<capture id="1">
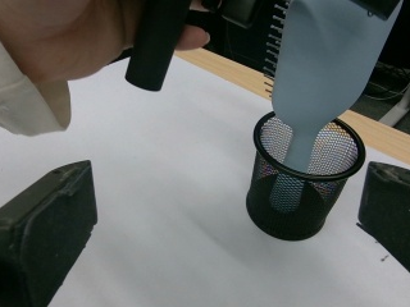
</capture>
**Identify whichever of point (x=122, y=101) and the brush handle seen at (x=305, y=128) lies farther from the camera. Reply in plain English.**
Between point (x=122, y=101) and the brush handle seen at (x=305, y=128), the object deeper in the scene is point (x=122, y=101).

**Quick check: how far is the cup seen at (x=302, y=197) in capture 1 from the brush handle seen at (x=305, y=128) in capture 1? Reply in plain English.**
From the cup seen at (x=302, y=197) in capture 1 to the brush handle seen at (x=305, y=128) in capture 1 it is 5.7 centimeters.

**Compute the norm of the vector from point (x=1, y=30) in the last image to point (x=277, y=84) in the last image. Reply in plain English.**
The Euclidean distance from point (x=1, y=30) in the last image to point (x=277, y=84) in the last image measures 15.4 centimeters.

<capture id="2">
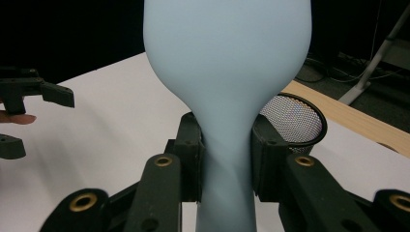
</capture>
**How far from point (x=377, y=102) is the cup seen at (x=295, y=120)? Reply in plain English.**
The actual distance between the cup seen at (x=295, y=120) and point (x=377, y=102) is close to 155.1 centimeters.

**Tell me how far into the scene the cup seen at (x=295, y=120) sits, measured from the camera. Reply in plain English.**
From the viewpoint of this photo, the cup seen at (x=295, y=120) is 28.3 centimeters away.

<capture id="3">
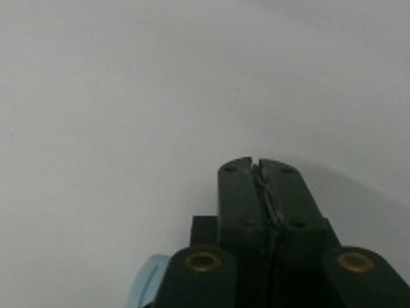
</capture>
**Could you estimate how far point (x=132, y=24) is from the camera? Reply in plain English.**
The distance from the camera to point (x=132, y=24) is 13.6 centimeters.

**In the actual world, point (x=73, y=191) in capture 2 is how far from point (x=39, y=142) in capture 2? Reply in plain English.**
The distance of point (x=73, y=191) in capture 2 from point (x=39, y=142) in capture 2 is about 12.3 centimeters.

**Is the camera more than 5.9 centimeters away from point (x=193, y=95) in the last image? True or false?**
true

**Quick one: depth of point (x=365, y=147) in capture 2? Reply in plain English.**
The depth at point (x=365, y=147) in capture 2 is 33.4 centimeters.

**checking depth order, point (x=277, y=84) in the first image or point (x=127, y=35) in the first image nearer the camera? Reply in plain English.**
Of point (x=277, y=84) in the first image and point (x=127, y=35) in the first image, nearest the camera position is point (x=127, y=35) in the first image.

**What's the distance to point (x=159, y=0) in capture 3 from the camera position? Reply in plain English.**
The distance between the lens and point (x=159, y=0) in capture 3 is 13.7 centimeters.

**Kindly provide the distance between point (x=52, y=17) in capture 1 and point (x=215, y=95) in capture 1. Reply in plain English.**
The distance separating point (x=52, y=17) in capture 1 and point (x=215, y=95) in capture 1 is roughly 36.3 centimeters.

